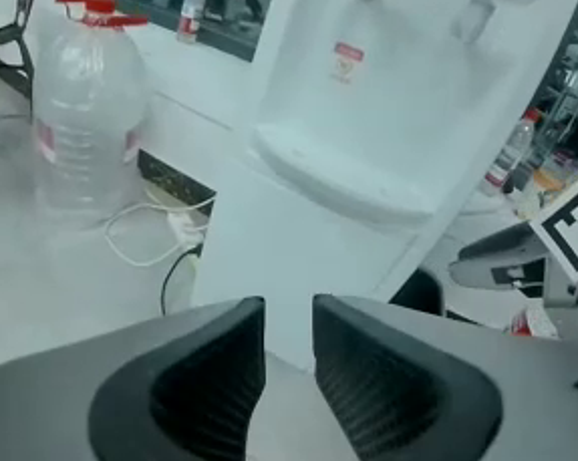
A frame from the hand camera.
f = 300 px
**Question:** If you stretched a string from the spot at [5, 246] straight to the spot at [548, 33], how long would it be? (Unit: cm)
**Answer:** About 100.0cm apart.

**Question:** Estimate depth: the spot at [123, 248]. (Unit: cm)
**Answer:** Approximately 68.7cm.

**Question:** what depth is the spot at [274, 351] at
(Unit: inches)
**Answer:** 23.9in.

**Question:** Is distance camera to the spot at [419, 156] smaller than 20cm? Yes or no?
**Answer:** no

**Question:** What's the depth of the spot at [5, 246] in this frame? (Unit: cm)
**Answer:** 54.8cm or so.

